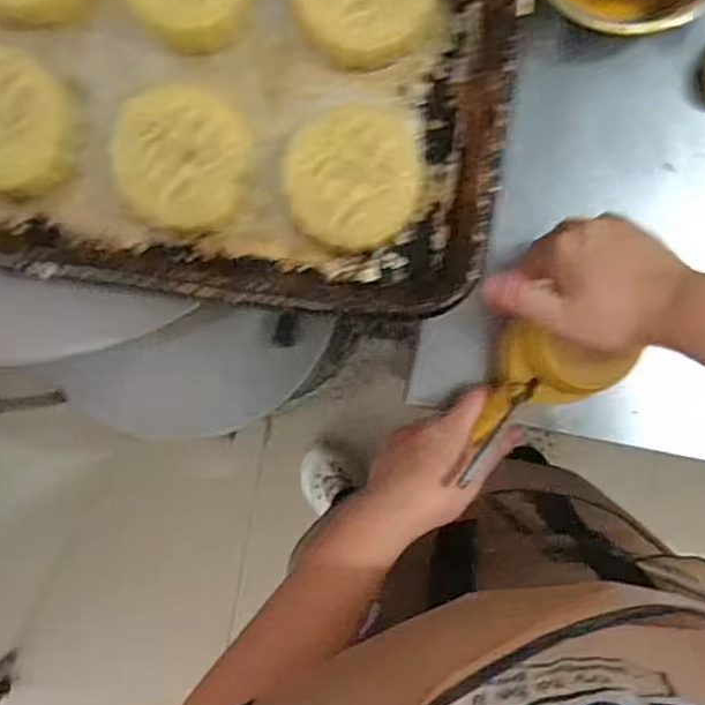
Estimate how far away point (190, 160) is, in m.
0.309
